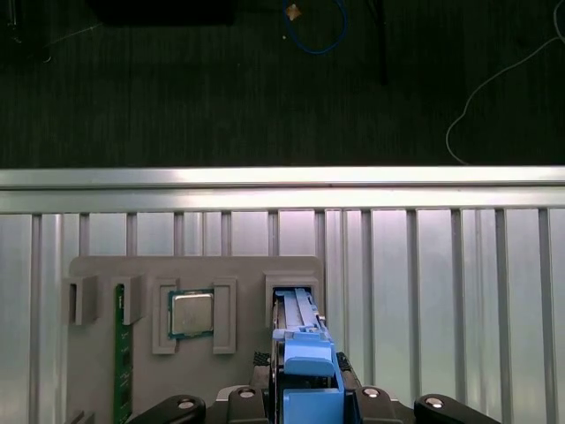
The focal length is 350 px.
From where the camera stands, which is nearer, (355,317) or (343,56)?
(355,317)

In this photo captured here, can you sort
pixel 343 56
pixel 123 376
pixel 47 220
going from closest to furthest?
1. pixel 123 376
2. pixel 47 220
3. pixel 343 56

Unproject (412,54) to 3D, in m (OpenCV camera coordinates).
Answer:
(0.432, -0.537, 1.151)

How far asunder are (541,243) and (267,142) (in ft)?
2.904

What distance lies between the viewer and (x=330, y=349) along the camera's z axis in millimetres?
131

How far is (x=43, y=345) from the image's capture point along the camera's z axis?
283 millimetres

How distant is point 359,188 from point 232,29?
1030 mm

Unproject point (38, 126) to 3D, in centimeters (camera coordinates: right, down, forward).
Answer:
(-77.0, -28.1, 108.8)

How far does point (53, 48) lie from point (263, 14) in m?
0.679

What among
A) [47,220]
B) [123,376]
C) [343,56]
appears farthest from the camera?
[343,56]

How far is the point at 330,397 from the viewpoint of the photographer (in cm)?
11.5

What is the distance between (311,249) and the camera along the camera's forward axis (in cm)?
29.5

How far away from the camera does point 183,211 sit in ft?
0.964

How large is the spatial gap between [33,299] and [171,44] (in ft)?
3.419

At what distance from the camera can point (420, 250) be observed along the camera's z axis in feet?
0.985

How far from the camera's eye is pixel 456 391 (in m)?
0.295

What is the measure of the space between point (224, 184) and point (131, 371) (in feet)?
0.552

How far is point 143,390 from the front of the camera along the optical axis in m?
0.278

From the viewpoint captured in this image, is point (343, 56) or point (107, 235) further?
point (343, 56)

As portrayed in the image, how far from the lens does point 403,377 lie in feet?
0.965

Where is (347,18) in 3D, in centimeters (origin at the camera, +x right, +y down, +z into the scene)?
(21.4, -65.0, 114.3)

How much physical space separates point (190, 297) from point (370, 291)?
0.489ft

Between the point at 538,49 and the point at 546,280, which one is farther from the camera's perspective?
the point at 538,49
